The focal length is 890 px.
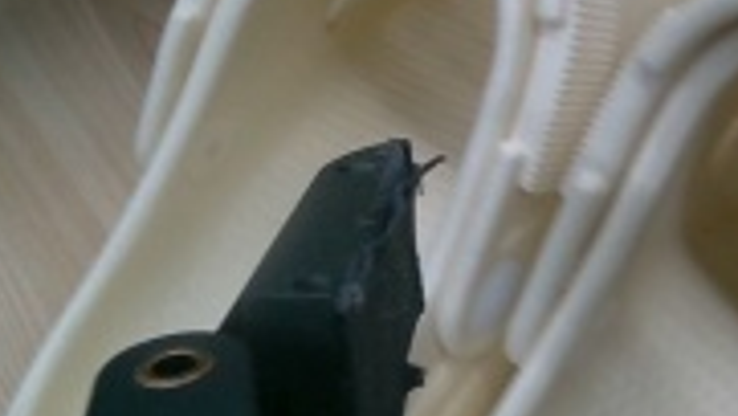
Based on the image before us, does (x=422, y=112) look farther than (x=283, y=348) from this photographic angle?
Yes

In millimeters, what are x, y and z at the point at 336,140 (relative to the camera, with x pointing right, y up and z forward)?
(-7, 18, 234)

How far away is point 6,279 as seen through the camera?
0.280 metres

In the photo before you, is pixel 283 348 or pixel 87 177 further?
pixel 87 177

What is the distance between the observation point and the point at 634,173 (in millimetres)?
141

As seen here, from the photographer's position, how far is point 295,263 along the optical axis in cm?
7.9

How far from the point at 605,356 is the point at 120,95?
19.3 centimetres

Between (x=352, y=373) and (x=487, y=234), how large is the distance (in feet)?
0.271

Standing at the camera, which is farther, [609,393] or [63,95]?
[63,95]

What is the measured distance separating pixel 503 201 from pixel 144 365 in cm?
9.0

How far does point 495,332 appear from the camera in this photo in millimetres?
162

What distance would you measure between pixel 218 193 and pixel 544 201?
102 millimetres

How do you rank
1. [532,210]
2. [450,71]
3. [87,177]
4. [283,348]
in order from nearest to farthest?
[283,348] < [532,210] < [450,71] < [87,177]

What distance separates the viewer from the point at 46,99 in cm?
31.1

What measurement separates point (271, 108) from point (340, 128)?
0.062 feet

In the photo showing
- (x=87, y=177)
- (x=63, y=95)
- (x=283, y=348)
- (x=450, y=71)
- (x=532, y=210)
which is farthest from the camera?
(x=63, y=95)

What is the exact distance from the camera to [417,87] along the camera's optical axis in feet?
0.750

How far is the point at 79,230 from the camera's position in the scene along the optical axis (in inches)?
10.96

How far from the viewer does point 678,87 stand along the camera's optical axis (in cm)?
13.4

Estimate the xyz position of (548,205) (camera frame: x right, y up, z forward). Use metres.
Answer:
(0.032, 0.000, 0.153)

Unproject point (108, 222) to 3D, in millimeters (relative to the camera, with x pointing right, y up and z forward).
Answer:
(-74, -4, 276)

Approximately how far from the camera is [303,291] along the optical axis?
0.244 ft

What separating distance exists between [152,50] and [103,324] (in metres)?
0.106
